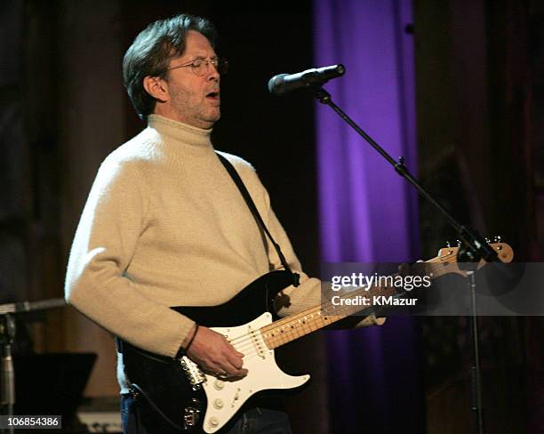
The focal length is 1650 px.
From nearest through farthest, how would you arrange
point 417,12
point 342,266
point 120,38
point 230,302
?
point 230,302
point 342,266
point 417,12
point 120,38

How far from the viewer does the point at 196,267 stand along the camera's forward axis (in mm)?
4699

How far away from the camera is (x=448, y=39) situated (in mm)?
7141

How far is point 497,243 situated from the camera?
4613 mm

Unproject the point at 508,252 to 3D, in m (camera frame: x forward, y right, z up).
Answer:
(4.60, 0.66, -0.10)

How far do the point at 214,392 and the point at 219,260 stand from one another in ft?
1.41

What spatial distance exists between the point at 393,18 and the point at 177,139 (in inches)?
102

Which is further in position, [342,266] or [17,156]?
[17,156]

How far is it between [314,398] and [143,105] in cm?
285

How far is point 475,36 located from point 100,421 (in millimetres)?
2640

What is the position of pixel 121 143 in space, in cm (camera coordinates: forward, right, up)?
(881, -80, 39)

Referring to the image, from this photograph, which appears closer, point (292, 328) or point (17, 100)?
point (292, 328)

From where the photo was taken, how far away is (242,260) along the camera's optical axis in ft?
15.9

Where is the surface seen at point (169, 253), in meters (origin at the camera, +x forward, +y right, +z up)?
(4.68, -0.29, -0.10)

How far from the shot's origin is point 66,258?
8891 mm

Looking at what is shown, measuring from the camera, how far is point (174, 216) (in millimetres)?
4719

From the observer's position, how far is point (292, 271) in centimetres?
531

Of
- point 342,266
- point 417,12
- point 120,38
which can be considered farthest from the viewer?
point 120,38

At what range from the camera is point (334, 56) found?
25.0 ft

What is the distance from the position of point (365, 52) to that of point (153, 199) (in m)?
3.00

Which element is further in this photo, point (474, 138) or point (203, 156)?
point (474, 138)

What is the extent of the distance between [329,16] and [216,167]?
8.67ft

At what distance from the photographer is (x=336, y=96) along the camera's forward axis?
7594 millimetres
